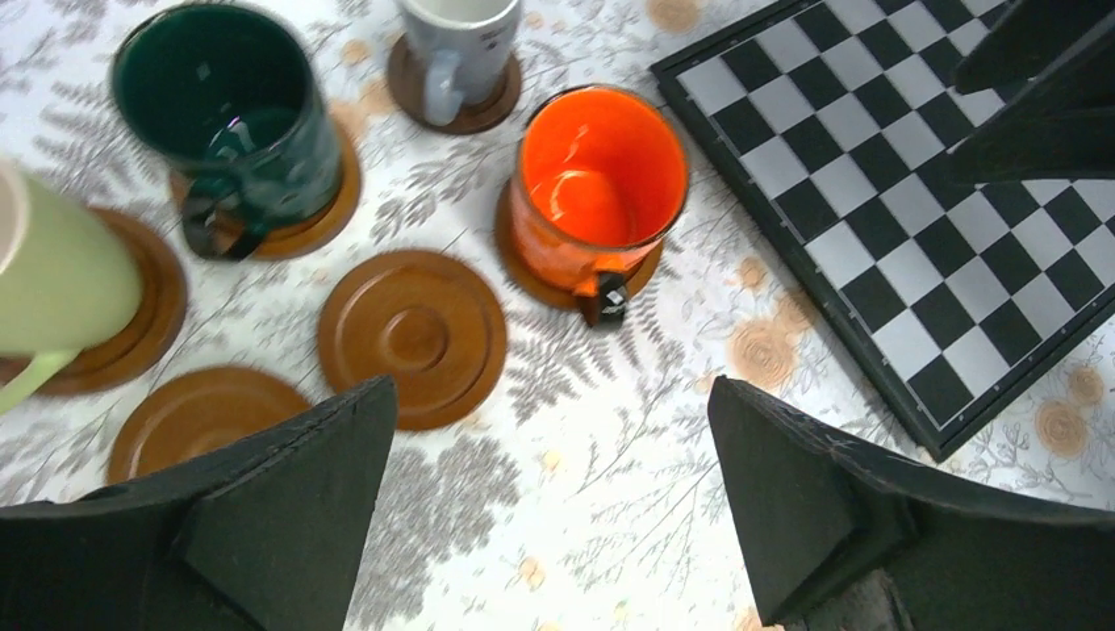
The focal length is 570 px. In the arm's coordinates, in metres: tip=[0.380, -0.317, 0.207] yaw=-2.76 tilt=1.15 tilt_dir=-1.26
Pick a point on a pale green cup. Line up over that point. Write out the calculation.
Pale green cup: pixel (71, 281)
Going straight down, the gripper lands at: (505, 441)
Gap right in the image: about -0.201 m
Gap up in the image: about 0.061 m
Image right, in the arm's axes = (cos(yaw), sin(yaw)) = (cos(-2.76), sin(-2.76)) = (-0.928, -0.372)
Image up, in the arm's axes = (-sin(yaw), cos(yaw)) = (0.372, -0.928)
Move = gap right * image right + gap up * image up = -0.201 * (-0.928, -0.372) + 0.061 * (0.372, -0.928) = (0.209, 0.018) m
Target = tip + move = (0.380, -0.317) + (0.209, 0.018) = (0.589, -0.299) m
Length of the move = sqrt(0.209^2 + 0.018^2) = 0.210 m
Lined up already (within 0.02 m)? 0.210 >= 0.02, so no
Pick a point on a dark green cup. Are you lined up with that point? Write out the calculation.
Dark green cup: pixel (214, 84)
Going straight down, the gripper lands at: (505, 441)
Gap right in the image: about -0.166 m
Gap up in the image: about 0.181 m
Image right, in the arm's axes = (cos(yaw), sin(yaw)) = (cos(-2.76), sin(-2.76)) = (-0.928, -0.372)
Image up, in the arm's axes = (-sin(yaw), cos(yaw)) = (0.372, -0.928)
Move = gap right * image right + gap up * image up = -0.166 * (-0.928, -0.372) + 0.181 * (0.372, -0.928) = (0.221, -0.106) m
Target = tip + move = (0.380, -0.317) + (0.221, -0.106) = (0.601, -0.423) m
Length of the move = sqrt(0.221^2 + (-0.106)^2) = 0.245 m
Lined up (within 0.02 m)? 0.245 >= 0.02, so no
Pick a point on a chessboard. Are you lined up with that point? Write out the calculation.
Chessboard: pixel (953, 272)
Going straight down, the gripper lands at: (505, 441)
Gap right in the image: about 0.296 m
Gap up in the image: about 0.113 m
Image right, in the arm's axes = (cos(yaw), sin(yaw)) = (cos(-2.76), sin(-2.76)) = (-0.928, -0.372)
Image up, in the arm's axes = (-sin(yaw), cos(yaw)) = (0.372, -0.928)
Move = gap right * image right + gap up * image up = 0.296 * (-0.928, -0.372) + 0.113 * (0.372, -0.928) = (-0.233, -0.215) m
Target = tip + move = (0.380, -0.317) + (-0.233, -0.215) = (0.147, -0.532) m
Length of the move = sqrt((-0.233)^2 + (-0.215)^2) = 0.317 m
Lined up (within 0.02 m)? 0.317 >= 0.02, so no
